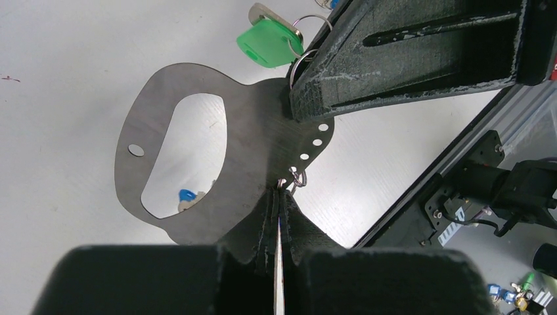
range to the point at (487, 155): 0.49 m
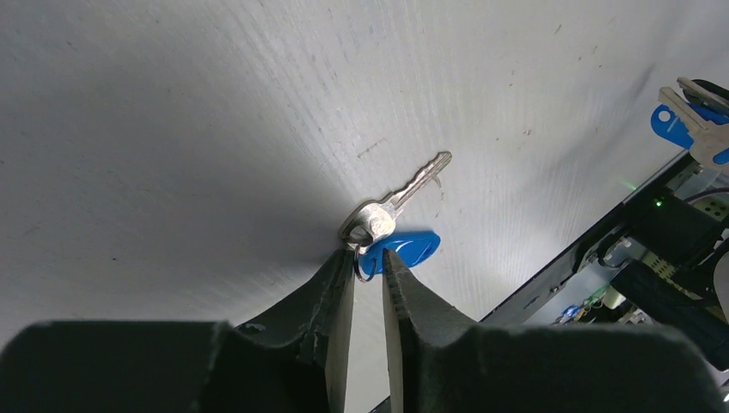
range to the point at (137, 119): 0.08 m
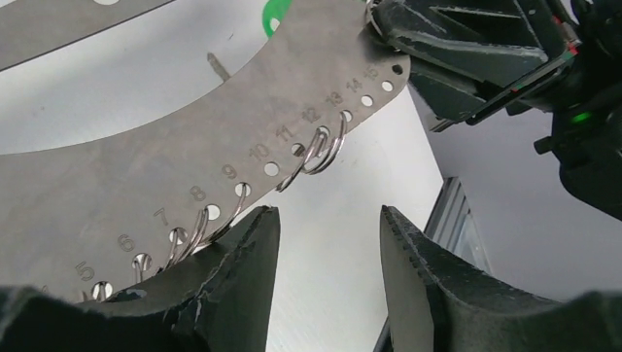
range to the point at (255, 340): 0.11 m
